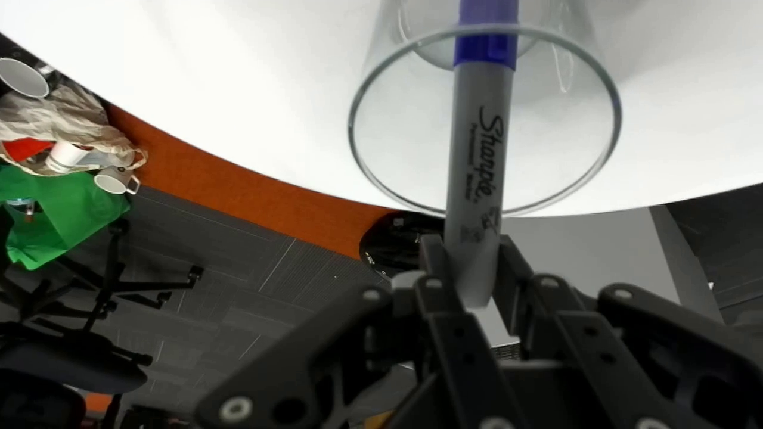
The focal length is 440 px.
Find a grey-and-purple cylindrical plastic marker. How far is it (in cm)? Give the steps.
Position in the image: (486, 52)
Edge pixels: (449, 167), (504, 172)
Apparent size = √((504 − 449)² + (172 − 167)²) = 55 px
Physical size ≈ 1.9 cm
Depth = focal length × physical size / apparent size = 440 × 1.9 / 55 = 15.2 cm
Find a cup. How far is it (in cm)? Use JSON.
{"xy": [115, 179], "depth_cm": 150.2}
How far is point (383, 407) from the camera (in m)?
3.92
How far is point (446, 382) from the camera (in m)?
0.08
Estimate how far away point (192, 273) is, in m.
2.14
